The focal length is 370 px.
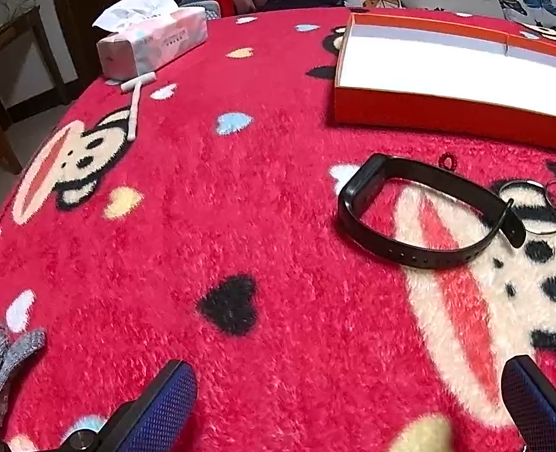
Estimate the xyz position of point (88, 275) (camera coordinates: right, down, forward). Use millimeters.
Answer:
(-121, 28, 208)

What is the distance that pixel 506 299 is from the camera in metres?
0.15

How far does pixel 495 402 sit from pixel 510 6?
2.04m

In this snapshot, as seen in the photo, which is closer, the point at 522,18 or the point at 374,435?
the point at 374,435

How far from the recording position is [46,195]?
279 mm

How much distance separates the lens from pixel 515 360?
0.09 metres

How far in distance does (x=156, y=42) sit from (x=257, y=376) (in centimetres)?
38.8

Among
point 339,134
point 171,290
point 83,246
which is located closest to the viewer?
point 171,290

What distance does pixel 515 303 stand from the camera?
5.91 inches

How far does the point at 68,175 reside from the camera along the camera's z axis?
29.1 centimetres

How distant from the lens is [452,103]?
0.23 meters

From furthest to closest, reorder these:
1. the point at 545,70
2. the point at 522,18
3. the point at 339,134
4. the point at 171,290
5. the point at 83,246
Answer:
1. the point at 522,18
2. the point at 545,70
3. the point at 339,134
4. the point at 83,246
5. the point at 171,290

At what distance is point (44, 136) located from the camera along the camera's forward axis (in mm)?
1958

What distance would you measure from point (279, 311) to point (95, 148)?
9.80 inches

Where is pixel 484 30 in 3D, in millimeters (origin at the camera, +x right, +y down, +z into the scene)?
(221, -230, 329)

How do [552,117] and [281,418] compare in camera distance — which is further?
[552,117]

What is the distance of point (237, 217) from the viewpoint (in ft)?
0.71

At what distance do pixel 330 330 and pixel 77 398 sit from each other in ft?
0.45

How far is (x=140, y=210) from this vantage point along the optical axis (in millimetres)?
238

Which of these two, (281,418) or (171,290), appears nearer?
(281,418)

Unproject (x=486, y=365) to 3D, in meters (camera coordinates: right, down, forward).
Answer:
(0.090, 0.061, 0.134)

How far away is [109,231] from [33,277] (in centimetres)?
6.8

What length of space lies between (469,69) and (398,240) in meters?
0.24
